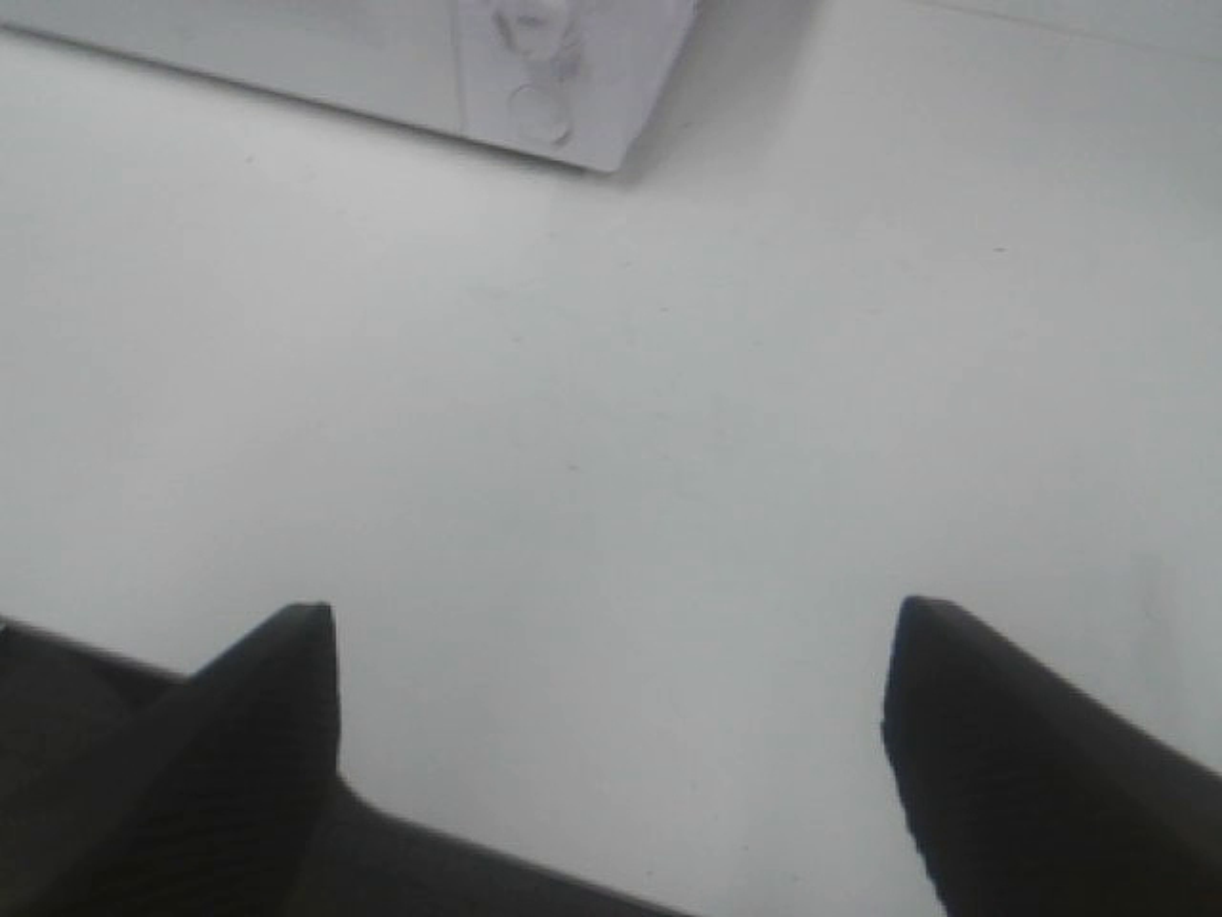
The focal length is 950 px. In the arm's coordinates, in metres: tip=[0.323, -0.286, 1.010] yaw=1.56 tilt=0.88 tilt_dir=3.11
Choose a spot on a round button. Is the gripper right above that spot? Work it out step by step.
Round button: pixel (541, 109)
Spot straight below the gripper: (574, 863)
Gap right in the image ~ -0.025 m
Gap up in the image ~ 0.368 m
Image right, in the arm's axes = (cos(yaw), sin(yaw)) = (cos(1.56), sin(1.56)) = (0.011, 1.000)
Image up, in the arm's axes = (-sin(yaw), cos(yaw)) = (-1.000, 0.011)
Move = gap right * image right + gap up * image up = -0.025 * (0.011, 1.000) + 0.368 * (-1.000, 0.011) = (-0.368, -0.021) m
Target = tip + move = (0.323, -0.286) + (-0.368, -0.021) = (-0.045, -0.307) m
Length of the move = sqrt((-0.368)**2 + (-0.021)**2) = 0.369 m
Lined up (within 0.02 m)? 0.369 >= 0.02, so no
